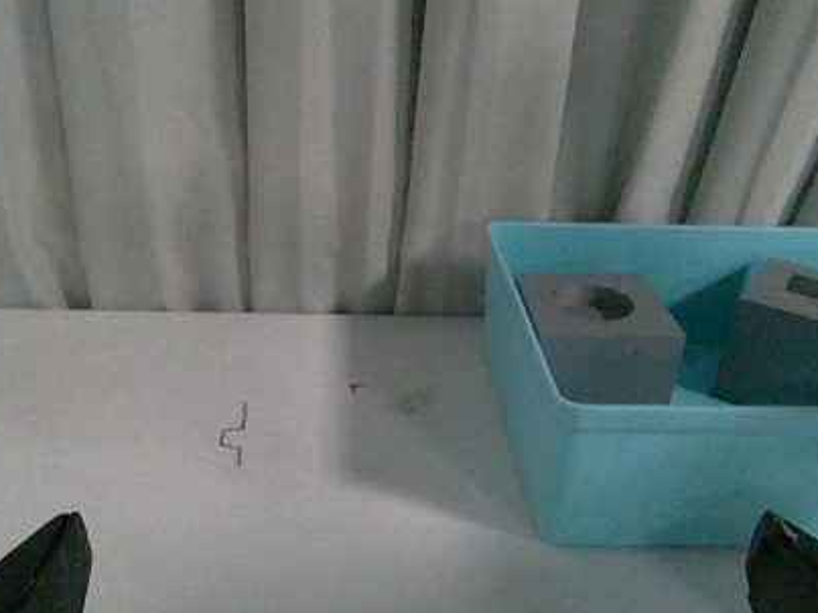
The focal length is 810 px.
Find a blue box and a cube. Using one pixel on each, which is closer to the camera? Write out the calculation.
Blue box: at (683, 471), depth ≈ 41.8 cm
Cube: at (609, 337), depth ≈ 48.9 cm
Depths: 41.8 < 48.9
Closer: blue box
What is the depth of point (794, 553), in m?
0.091
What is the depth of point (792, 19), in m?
0.537
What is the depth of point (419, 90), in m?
0.560
